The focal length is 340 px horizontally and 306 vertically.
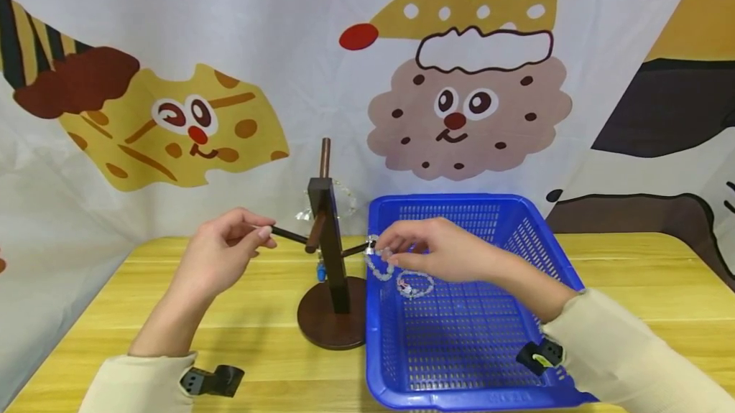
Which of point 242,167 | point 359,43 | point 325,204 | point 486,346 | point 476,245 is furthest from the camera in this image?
point 242,167

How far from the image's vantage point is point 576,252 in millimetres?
599

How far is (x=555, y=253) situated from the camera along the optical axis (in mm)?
443

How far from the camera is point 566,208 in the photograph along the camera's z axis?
0.66m

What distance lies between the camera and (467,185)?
54.2 centimetres

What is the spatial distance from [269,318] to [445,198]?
0.34 metres

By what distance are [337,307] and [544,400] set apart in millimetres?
270

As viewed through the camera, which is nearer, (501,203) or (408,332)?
(408,332)

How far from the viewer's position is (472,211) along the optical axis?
0.56m

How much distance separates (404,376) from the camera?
401 mm

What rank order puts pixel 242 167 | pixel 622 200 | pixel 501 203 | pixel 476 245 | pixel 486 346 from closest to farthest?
pixel 476 245 < pixel 486 346 < pixel 242 167 < pixel 501 203 < pixel 622 200

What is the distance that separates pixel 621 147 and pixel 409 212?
1.068ft

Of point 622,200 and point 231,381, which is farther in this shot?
point 622,200

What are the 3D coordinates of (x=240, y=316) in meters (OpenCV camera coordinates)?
(-0.185, 0.179, 0.499)

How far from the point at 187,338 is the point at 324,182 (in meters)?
0.18

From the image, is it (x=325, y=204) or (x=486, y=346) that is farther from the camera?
(x=486, y=346)

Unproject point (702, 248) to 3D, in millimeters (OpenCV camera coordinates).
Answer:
(602, 83, 554)

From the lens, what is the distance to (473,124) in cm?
45.9

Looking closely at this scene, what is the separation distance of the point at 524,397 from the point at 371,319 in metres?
0.17

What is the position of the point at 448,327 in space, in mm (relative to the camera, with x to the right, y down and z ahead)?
(115, 190, 461)

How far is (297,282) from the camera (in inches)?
21.62

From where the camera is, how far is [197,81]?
41.3cm

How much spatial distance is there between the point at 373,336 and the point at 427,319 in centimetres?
15.0
